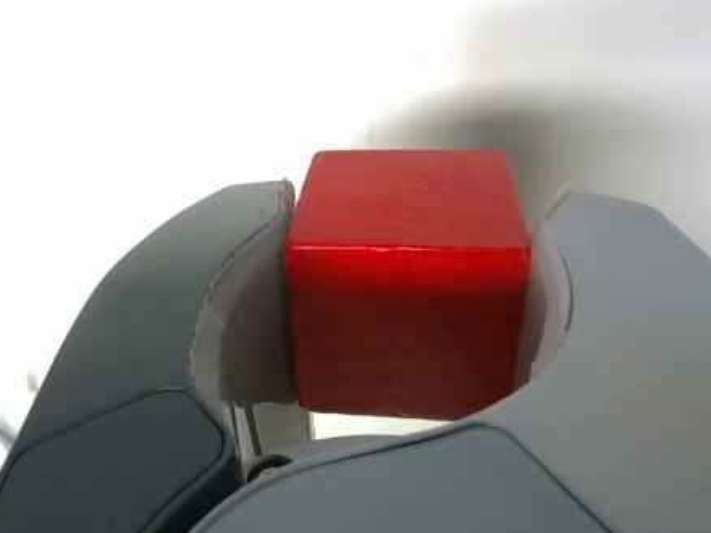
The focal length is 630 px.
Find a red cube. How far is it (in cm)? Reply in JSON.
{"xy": [411, 280], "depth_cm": 10.3}
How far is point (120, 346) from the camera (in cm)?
8.3
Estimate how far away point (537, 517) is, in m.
0.055
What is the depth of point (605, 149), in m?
0.234
